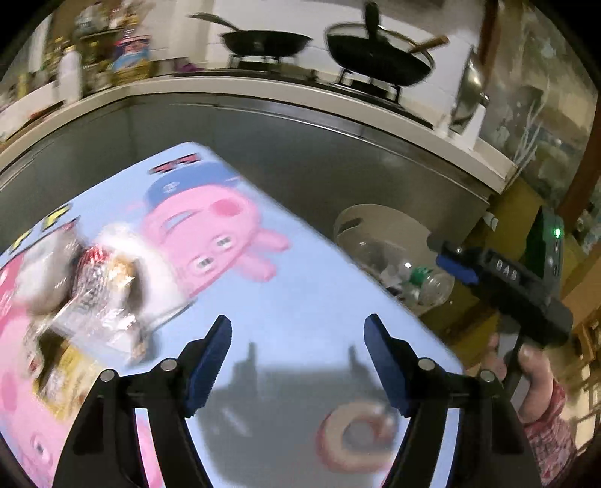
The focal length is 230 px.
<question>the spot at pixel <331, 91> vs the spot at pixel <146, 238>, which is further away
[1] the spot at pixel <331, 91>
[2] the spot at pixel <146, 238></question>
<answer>1</answer>
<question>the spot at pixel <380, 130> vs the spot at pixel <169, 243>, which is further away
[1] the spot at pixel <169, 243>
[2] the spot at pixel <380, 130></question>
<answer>2</answer>
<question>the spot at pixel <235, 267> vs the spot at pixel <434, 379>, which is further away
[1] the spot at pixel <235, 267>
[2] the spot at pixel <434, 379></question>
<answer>1</answer>
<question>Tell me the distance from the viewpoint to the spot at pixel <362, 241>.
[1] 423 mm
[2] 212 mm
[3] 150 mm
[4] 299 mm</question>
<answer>1</answer>
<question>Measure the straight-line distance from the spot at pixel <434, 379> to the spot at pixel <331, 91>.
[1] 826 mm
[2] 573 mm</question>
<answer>2</answer>
